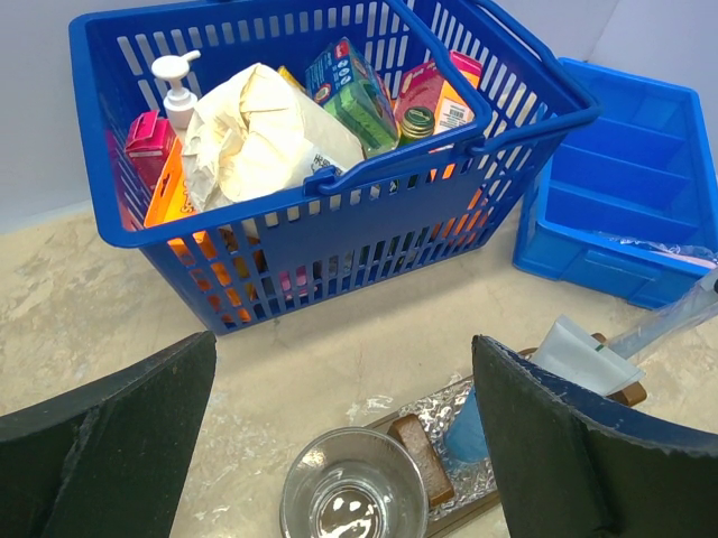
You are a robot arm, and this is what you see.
Q1. What's the depth of the blue tube at pixel <465, 426> in this frame?
A1. About 10.6 inches

Q2. Checking: how far is the spot at pixel <132, 253> from the spot at pixel <469, 429>?
A2. About 16.1 inches

Q3. which one is more distant the spot at pixel <358, 230> or the spot at pixel <540, 467>
A3. The spot at pixel <358, 230>

Q4. quick q: the spot at pixel <132, 253> farther from cam than the spot at pixel <431, 43>? (yes/no)
A4. Yes

Q5. What's the z-distance of the spot at pixel <469, 429> from the camera?
A5. About 10.5 inches

Q6. depth from camera for the spot at pixel <48, 216>
A6. About 20.0 inches

Q7. Tell me the distance from the viewpoint to the spot at pixel <93, 509>.
A7. About 3.2 inches

